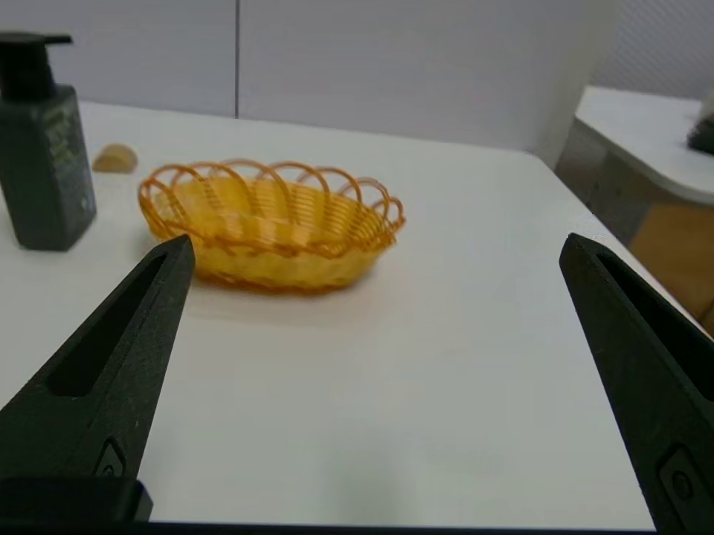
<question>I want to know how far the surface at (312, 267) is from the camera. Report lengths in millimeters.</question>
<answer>It's about 298 millimeters away.</answer>
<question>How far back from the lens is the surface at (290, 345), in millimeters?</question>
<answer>It's roughly 286 millimeters from the lens.</answer>
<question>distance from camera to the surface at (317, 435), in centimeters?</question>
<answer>That's 23.7 centimeters.</answer>
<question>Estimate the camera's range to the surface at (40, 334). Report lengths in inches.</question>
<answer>Looks like 10.5 inches.</answer>
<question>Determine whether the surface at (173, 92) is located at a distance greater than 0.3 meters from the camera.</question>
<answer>Yes</answer>
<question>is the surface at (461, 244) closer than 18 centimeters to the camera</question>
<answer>No</answer>
